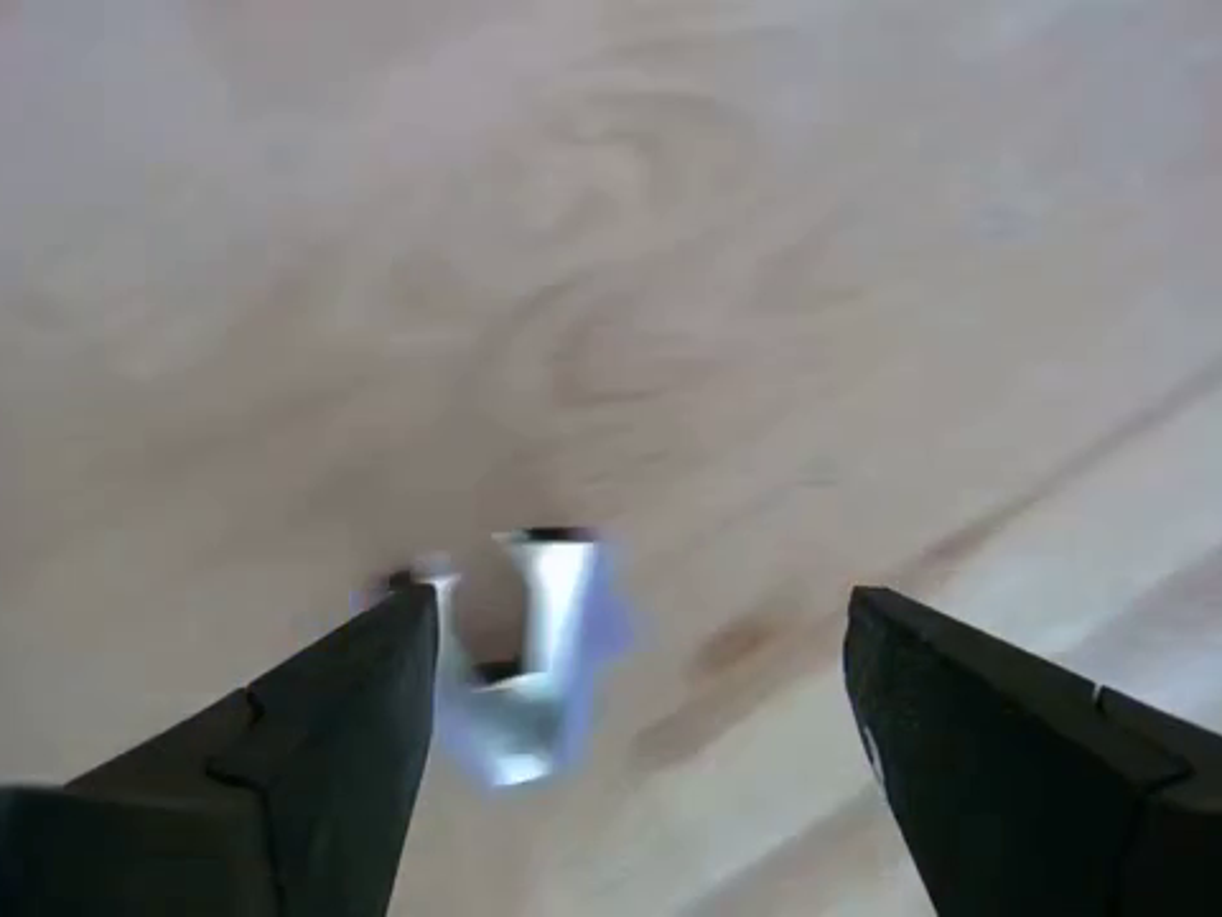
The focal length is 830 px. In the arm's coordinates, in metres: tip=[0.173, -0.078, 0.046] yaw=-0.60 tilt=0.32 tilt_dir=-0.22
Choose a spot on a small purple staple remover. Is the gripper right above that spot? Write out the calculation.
Small purple staple remover: at (530, 648)
Where the gripper would land: (522, 497)
Gap right in the image: about -0.003 m
Gap up in the image: about -0.026 m
Image right, in the arm's axes = (cos(yaw), sin(yaw)) = (cos(-0.60), sin(-0.60)) = (0.825, -0.565)
Image up, in the arm's axes = (-sin(yaw), cos(yaw)) = (0.565, 0.825)
Move = gap right * image right + gap up * image up = -0.003 * (0.825, -0.565) + (-0.026) * (0.565, 0.825) = (-0.017, -0.020) m
Goal = tip + move = (0.173, -0.078) + (-0.017, -0.020) = (0.156, -0.098) m
Distance to move = sqrt((-0.017)^2 + (-0.020)^2) = 0.026 m
Lined up (within 0.02 m)? 0.026 >= 0.02, so no
